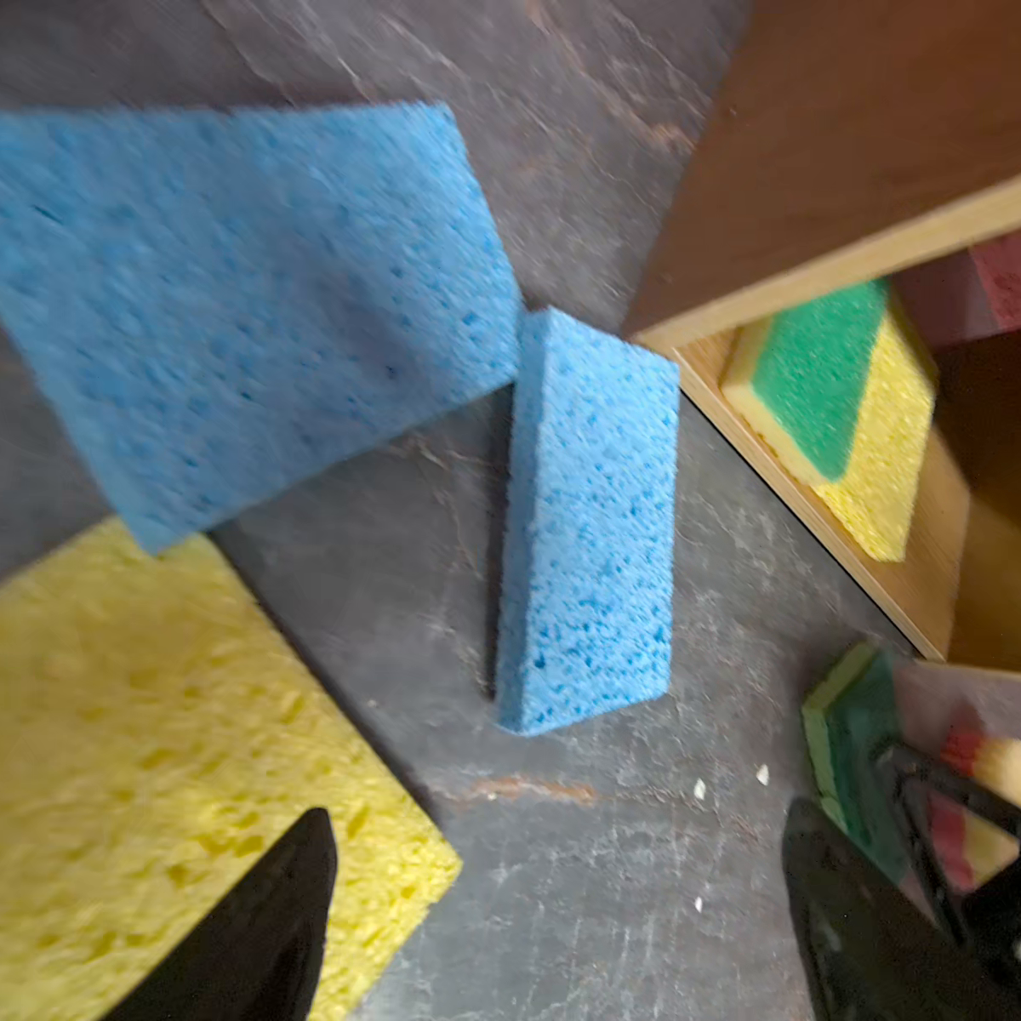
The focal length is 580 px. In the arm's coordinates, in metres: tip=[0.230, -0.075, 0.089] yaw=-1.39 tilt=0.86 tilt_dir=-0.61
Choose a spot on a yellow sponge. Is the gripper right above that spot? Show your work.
Yellow sponge: at (57, 750)
Going straight down, the gripper lands at: (374, 742)
Offset right in the image ≈ -0.063 m
Offset up in the image ≈ 0.008 m
Image right, in the arm's axes = (cos(yaw), sin(yaw)) = (cos(-1.39), sin(-1.39)) = (0.180, -0.984)
Image up, in the arm's axes = (-sin(yaw), cos(yaw)) = (0.984, 0.180)
Move = offset right * image right + offset up * image up = -0.063 * (0.180, -0.984) + 0.008 * (0.984, 0.180) = (-0.003, 0.063) m
Goal = tip + move = (0.230, -0.075) + (-0.003, 0.063) = (0.227, -0.012) m
Distance to move = sqrt((-0.003)^2 + 0.063^2) = 0.063 m
Lined up (within 0.02 m)? 0.063 >= 0.02, so no
